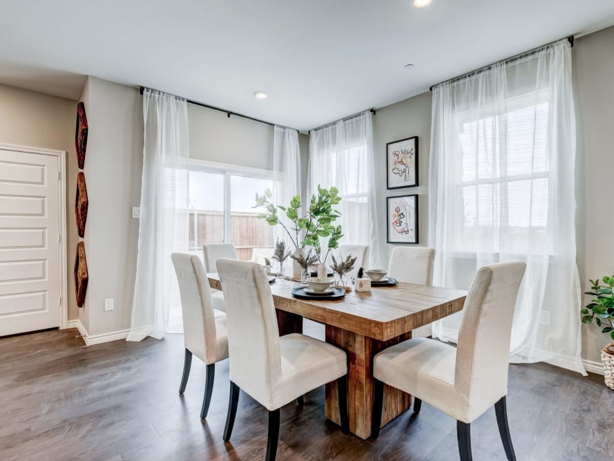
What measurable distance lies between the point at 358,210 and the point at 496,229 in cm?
166

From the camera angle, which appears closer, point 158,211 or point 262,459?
point 262,459

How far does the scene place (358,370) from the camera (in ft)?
5.69

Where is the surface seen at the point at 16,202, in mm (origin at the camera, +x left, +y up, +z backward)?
(3062, 290, -3379)

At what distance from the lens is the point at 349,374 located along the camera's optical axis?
1787mm

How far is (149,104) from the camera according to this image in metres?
3.42

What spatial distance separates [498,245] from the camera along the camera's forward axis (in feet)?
9.63

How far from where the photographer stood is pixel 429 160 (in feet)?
11.3

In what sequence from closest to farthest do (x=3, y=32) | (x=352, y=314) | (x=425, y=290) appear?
(x=352, y=314), (x=425, y=290), (x=3, y=32)

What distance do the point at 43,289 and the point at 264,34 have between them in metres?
3.52

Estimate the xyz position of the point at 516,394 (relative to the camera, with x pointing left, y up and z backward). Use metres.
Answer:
(-1.44, -1.13, -2.20)

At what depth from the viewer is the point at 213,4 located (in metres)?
2.14

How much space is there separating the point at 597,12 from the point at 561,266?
6.02ft

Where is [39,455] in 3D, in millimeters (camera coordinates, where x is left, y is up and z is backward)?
(1352, -1136, -1623)

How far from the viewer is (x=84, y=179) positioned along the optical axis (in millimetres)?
3279

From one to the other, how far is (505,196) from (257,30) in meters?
2.51

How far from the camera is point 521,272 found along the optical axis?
1.47 meters

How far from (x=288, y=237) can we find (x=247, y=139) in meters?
1.48

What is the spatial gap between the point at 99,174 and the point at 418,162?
11.1ft

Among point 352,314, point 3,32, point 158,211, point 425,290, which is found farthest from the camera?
point 158,211

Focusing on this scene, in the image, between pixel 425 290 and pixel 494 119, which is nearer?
pixel 425 290

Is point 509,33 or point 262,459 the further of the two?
point 509,33

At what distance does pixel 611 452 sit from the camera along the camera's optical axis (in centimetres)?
162
